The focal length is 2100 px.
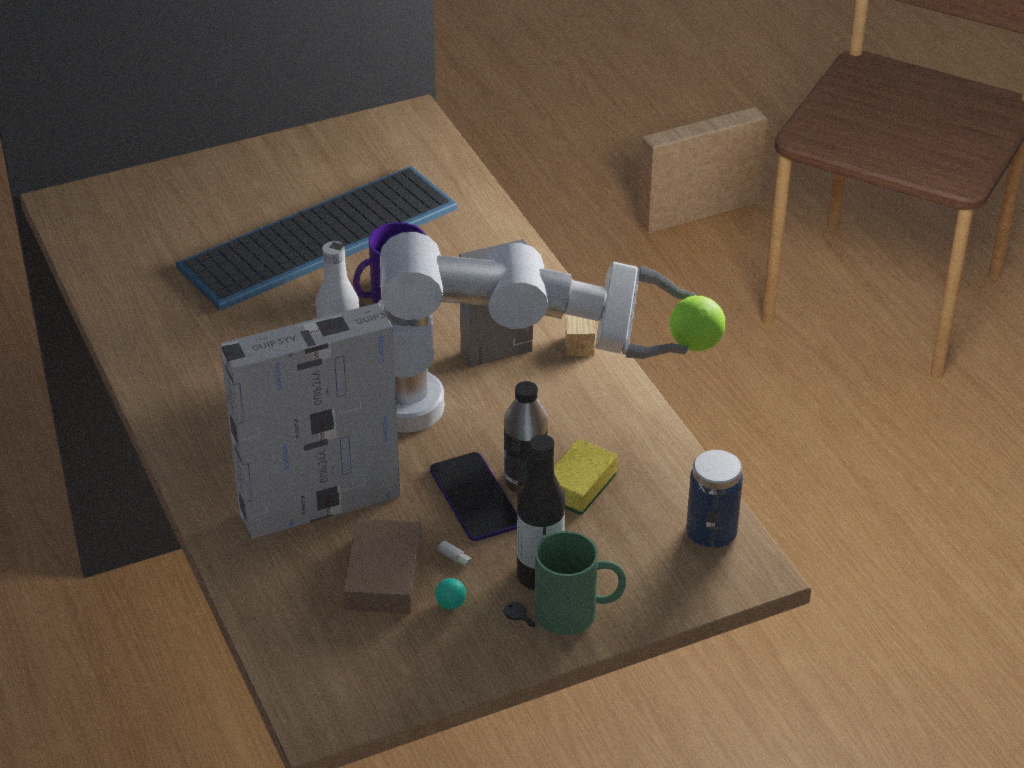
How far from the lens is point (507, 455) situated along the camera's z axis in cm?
280.6

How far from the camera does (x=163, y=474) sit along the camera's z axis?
2861 mm

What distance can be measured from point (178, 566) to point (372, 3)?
1.170 m

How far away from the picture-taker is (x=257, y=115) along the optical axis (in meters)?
3.451

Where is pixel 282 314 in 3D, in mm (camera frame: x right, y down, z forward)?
(-341, -103, 3123)

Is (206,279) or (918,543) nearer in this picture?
(206,279)

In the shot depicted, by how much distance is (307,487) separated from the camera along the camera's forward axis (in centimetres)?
274.9

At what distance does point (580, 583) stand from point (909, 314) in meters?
2.120

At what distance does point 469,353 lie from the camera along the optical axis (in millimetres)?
3014

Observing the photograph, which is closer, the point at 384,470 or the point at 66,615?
the point at 384,470

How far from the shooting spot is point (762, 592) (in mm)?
2699

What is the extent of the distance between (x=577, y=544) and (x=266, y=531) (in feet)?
1.401

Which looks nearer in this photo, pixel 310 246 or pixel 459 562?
pixel 459 562

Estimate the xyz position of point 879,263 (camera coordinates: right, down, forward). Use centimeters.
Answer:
(81.5, -26.7, 465.6)

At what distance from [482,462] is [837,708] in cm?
112.3

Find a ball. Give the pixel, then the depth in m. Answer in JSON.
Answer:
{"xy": [450, 593], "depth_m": 2.648}

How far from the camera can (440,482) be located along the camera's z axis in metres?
2.839

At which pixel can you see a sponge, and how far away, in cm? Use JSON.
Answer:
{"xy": [584, 474], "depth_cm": 280.9}

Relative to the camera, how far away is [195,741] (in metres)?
3.629
